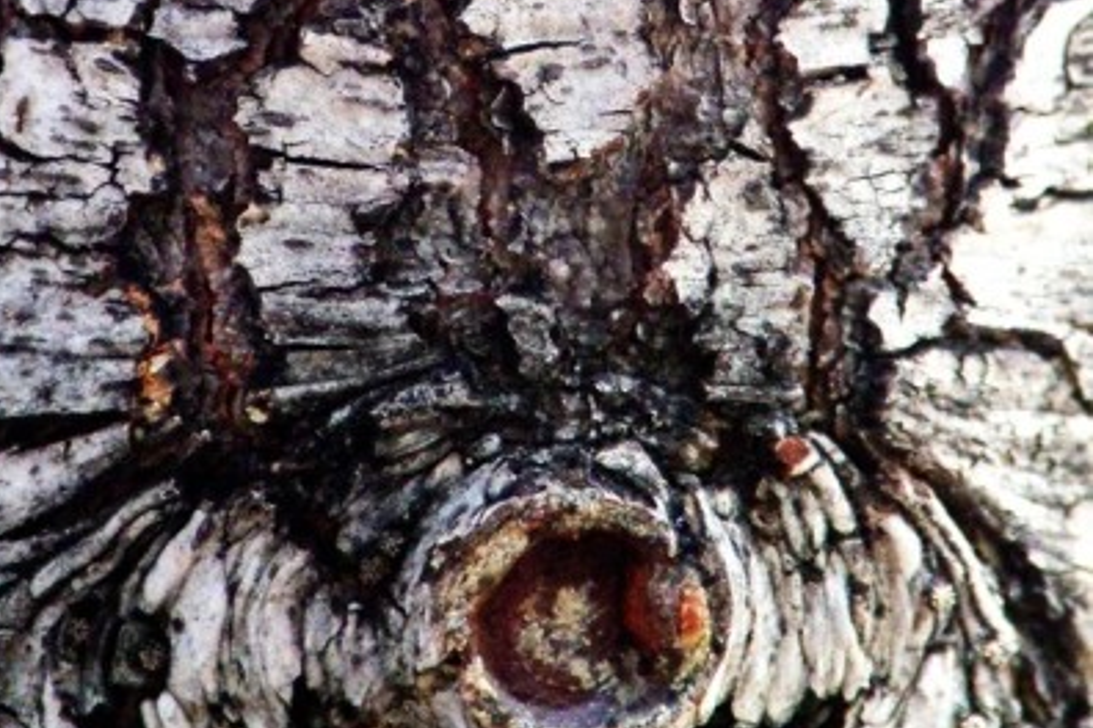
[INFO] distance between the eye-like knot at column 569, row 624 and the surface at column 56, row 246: 8.2 cm
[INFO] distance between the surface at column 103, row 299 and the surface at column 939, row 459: 11.5 cm
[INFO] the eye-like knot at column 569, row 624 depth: 34.0 cm
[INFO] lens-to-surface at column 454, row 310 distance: 35.1 cm
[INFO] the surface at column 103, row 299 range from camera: 35.1 cm
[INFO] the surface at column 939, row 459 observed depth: 36.3 cm
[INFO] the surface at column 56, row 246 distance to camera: 35.0 cm
